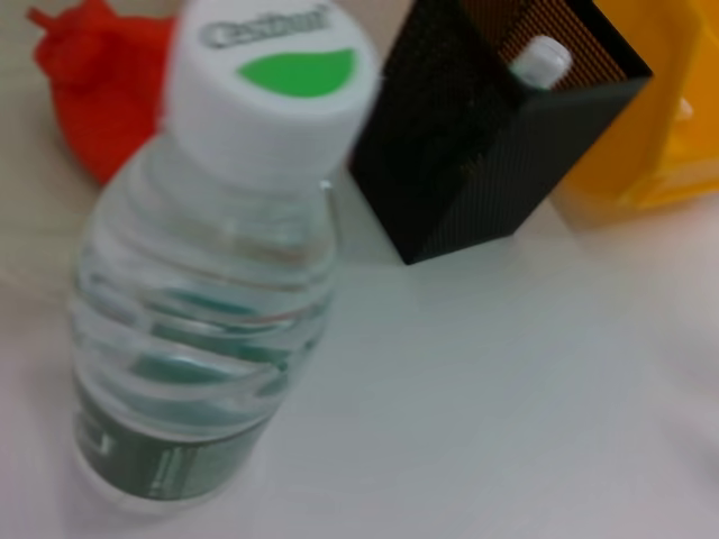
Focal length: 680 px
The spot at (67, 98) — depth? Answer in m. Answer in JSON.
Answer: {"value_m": 0.269}
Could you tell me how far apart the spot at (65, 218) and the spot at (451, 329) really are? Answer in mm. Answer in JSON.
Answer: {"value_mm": 172}
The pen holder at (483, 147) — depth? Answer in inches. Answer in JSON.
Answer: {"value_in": 10.4}
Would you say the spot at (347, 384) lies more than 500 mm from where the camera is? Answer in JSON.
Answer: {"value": false}
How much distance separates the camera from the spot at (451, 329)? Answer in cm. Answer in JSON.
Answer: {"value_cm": 31.3}
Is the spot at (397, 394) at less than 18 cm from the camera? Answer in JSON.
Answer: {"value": false}
